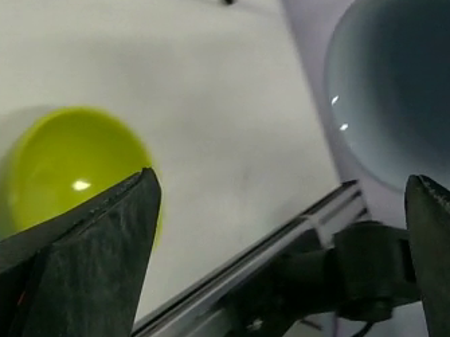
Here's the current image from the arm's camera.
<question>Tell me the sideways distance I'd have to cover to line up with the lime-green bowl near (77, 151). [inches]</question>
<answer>left by 5.8 inches</answer>
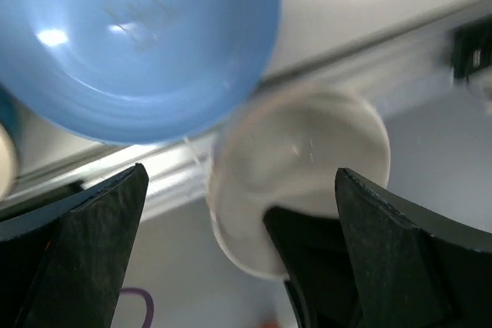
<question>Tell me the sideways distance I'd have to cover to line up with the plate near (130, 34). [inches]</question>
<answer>left by 3.4 inches</answer>
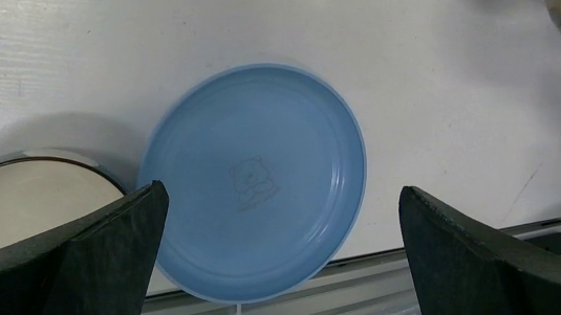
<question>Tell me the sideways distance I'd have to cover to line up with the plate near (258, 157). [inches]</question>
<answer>left by 1.1 inches</answer>
